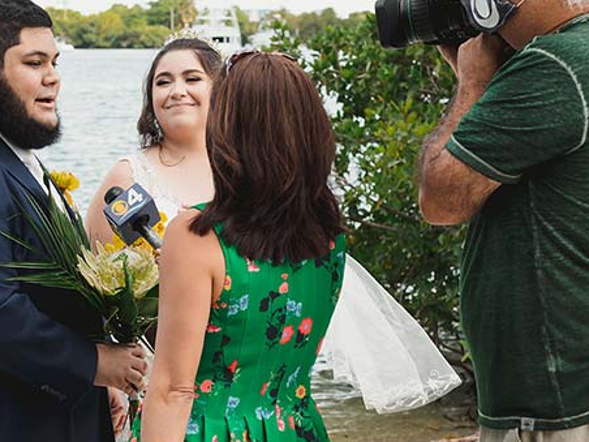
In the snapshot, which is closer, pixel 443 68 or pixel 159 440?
pixel 159 440

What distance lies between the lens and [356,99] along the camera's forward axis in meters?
9.62

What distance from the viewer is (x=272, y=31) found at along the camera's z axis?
31.3 feet

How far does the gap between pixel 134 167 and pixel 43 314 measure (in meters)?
1.70

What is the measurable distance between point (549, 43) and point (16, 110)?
4.80 ft

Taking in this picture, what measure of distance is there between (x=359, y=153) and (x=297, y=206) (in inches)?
240

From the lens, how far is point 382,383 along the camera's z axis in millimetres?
4143

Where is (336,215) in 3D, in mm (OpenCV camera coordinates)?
(103, -13, 3157)

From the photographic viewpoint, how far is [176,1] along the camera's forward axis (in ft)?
223

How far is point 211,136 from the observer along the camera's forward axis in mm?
2988

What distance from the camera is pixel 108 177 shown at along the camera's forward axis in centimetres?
485

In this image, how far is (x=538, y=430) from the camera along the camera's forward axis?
113 inches

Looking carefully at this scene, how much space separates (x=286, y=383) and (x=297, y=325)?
6.8 inches

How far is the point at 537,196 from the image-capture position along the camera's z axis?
2832 mm

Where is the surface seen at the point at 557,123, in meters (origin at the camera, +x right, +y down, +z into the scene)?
(0.55, -0.21, 2.75)

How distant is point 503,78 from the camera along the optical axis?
9.22ft

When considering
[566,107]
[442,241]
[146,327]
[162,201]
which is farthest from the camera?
[442,241]

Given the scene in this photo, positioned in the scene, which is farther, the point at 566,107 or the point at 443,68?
the point at 443,68

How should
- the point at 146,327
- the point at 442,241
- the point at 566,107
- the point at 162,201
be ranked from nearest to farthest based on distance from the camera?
the point at 566,107 < the point at 146,327 < the point at 162,201 < the point at 442,241

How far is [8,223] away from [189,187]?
5.24ft

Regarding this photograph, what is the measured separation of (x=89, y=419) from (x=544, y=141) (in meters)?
1.53

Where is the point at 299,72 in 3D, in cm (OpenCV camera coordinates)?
(1, -35, 306)

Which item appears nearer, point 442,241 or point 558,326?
point 558,326
